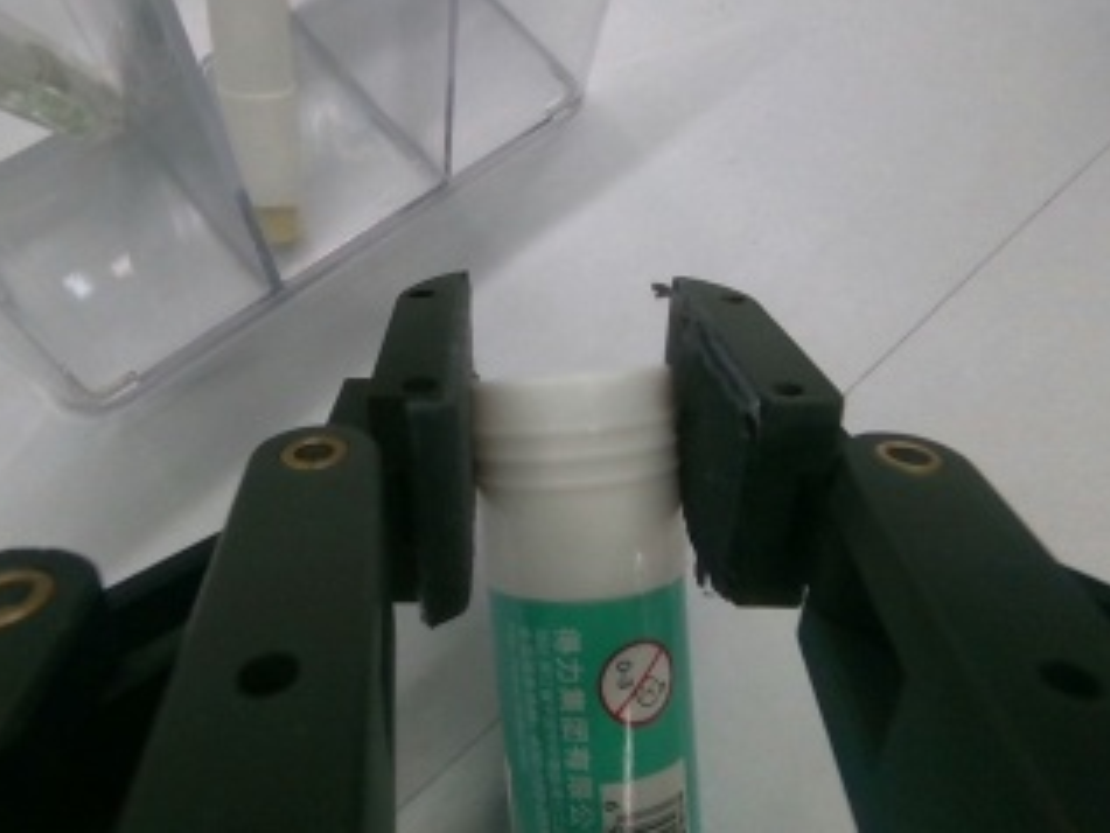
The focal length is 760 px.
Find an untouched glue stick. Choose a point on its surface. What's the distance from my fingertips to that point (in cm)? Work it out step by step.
Where the fingertips would meet: pixel (551, 380), depth ≈ 10.8 cm
Untouched glue stick: pixel (576, 456), depth ≈ 9.7 cm
Forward = object depth - fingertip depth = 9.7 - 10.8 = -1.1 cm
Right of the fingertips ≈ 0.3 cm
Down from the fingertips ≈ 1.0 cm
Distance = sqrt(forward^2 + right^2 + down^2) = sqrt((-1.1)^2 + 0.3^2 + 1.0^2) = 1.5 cm
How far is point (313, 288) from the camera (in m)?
0.149
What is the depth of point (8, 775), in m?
0.050
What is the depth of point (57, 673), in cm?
5.5
